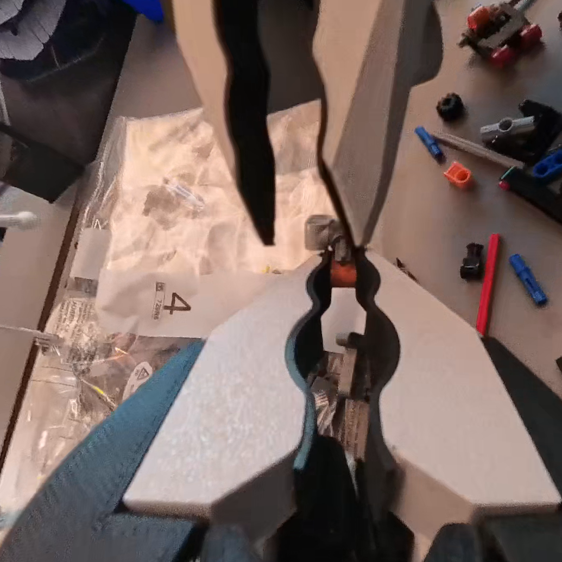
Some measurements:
> Which object has the greater depth, point (25, 501) or point (417, 394)?
point (25, 501)
> How far does point (417, 394) sit from point (442, 495) in mm?
~20 mm
> If I'm looking through this camera, how far away is point (139, 206) in mm?
~313 mm
